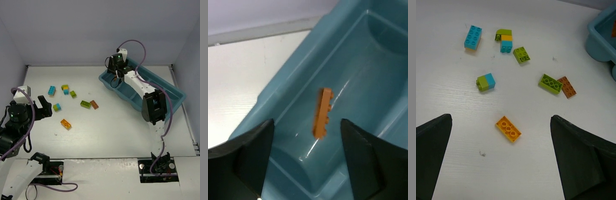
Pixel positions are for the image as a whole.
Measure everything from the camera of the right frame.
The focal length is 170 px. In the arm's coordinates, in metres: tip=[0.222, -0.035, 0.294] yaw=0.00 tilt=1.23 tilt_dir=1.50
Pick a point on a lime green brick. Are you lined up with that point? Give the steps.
Lime green brick: pixel (550, 83)
Where the gripper would land if lowered vertically: (481, 143)
Gap right in the picture ~ 0.188 m
Gap up in the picture ~ 0.170 m
Picture right, in the arm's axes = (cos(yaw), sin(yaw)) = (cos(0.00), sin(0.00)) = (1.000, 0.000)
Picture up, in the arm's axes = (-sin(yaw), cos(yaw)) = (0.000, 1.000)
Move = gap right * picture right + gap up * picture up = 0.188 * (1.000, 0.000) + 0.170 * (0.000, 1.000) = (0.188, 0.170) m
New position = tip + move = (0.222, -0.035) + (0.188, 0.170) = (0.410, 0.135) m
Distance to move = sqrt(0.188**2 + 0.170**2) = 0.253 m
Lined up (within 0.02 m)? 0.253 >= 0.02, so no
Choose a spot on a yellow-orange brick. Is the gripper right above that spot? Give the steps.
Yellow-orange brick: pixel (507, 129)
Where the gripper would land if lowered vertically: (481, 143)
Gap right in the picture ~ 0.064 m
Gap up in the picture ~ 0.036 m
Picture right, in the arm's axes = (cos(yaw), sin(yaw)) = (cos(0.00), sin(0.00)) = (1.000, 0.000)
Picture up, in the arm's axes = (-sin(yaw), cos(yaw)) = (0.000, 1.000)
Move = gap right * picture right + gap up * picture up = 0.064 * (1.000, 0.000) + 0.036 * (0.000, 1.000) = (0.064, 0.036) m
New position = tip + move = (0.222, -0.035) + (0.064, 0.036) = (0.286, 0.001) m
Distance to move = sqrt(0.064**2 + 0.036**2) = 0.073 m
Lined up (within 0.02 m)? 0.073 >= 0.02, so no
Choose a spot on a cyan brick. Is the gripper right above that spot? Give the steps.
Cyan brick: pixel (473, 36)
Where the gripper would land if lowered vertically: (481, 143)
Gap right in the picture ~ -0.037 m
Gap up in the picture ~ 0.274 m
Picture right, in the arm's axes = (cos(yaw), sin(yaw)) = (cos(0.00), sin(0.00)) = (1.000, 0.000)
Picture up, in the arm's axes = (-sin(yaw), cos(yaw)) = (0.000, 1.000)
Move = gap right * picture right + gap up * picture up = -0.037 * (1.000, 0.000) + 0.274 * (0.000, 1.000) = (-0.037, 0.274) m
New position = tip + move = (0.222, -0.035) + (-0.037, 0.274) = (0.185, 0.239) m
Distance to move = sqrt((-0.037)**2 + 0.274**2) = 0.276 m
Lined up (within 0.02 m)? 0.276 >= 0.02, so no
